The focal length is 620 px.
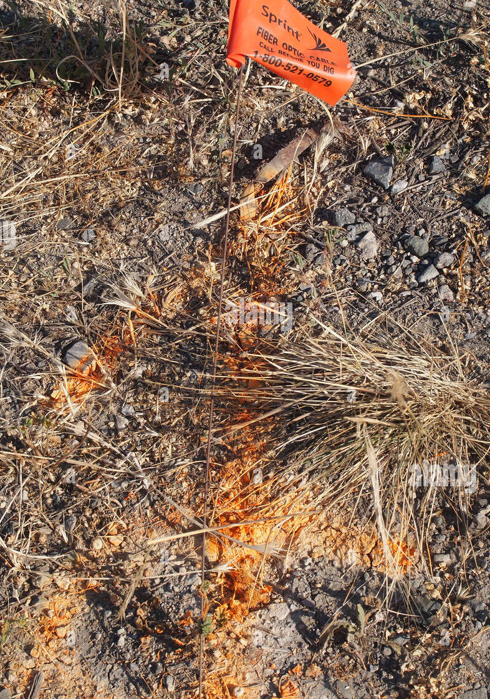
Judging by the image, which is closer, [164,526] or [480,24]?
[164,526]

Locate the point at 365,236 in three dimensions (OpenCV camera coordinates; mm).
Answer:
(482, -453, 2480)

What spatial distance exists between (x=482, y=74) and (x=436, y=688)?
2411 millimetres

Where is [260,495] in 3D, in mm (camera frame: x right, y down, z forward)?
(54, 493, 2110)

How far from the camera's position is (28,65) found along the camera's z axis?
287 cm

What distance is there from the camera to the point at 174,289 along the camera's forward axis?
245 centimetres

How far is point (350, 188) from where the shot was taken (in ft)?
8.50

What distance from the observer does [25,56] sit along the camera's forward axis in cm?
290

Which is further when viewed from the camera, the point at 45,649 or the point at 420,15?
the point at 420,15

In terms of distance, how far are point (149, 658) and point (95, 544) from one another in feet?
1.29

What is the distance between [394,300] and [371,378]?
1.39 feet

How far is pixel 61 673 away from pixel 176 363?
3.51ft

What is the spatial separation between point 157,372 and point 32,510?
2.10 ft

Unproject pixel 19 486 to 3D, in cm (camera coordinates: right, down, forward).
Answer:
(-78, 47, 218)

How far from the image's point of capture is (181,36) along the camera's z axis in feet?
9.47

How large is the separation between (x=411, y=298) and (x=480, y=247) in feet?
1.20

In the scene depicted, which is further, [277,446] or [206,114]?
[206,114]

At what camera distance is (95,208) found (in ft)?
8.57

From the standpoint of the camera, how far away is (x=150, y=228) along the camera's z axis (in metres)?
2.57

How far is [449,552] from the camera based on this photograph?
201cm

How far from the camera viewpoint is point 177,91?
9.17 ft
